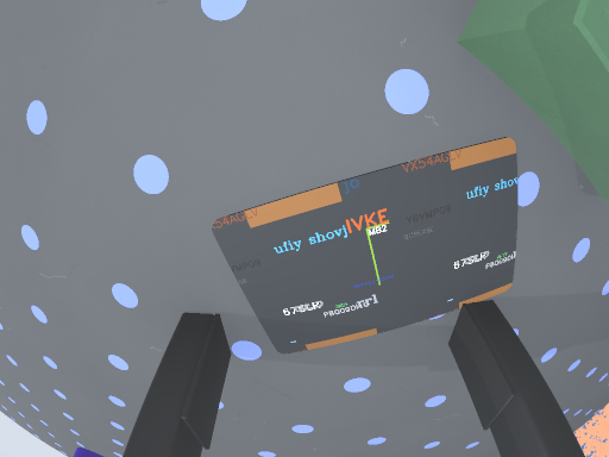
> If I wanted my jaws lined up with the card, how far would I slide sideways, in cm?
It comes to 0.7 centimetres right.
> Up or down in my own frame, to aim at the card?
Up, in its own frame.
